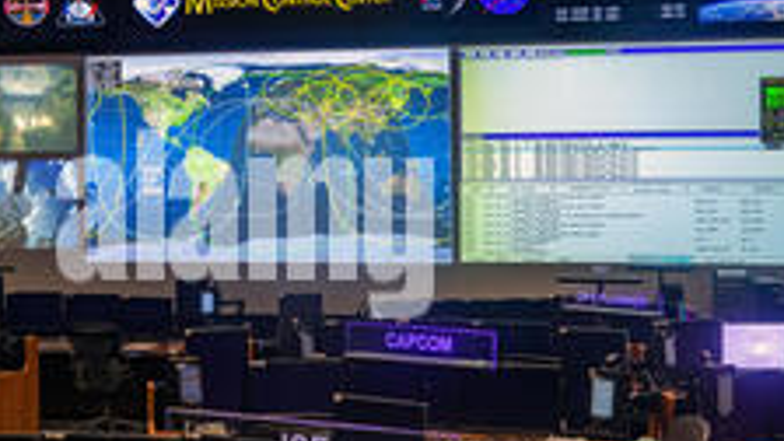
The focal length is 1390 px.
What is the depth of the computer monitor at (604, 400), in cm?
645.7
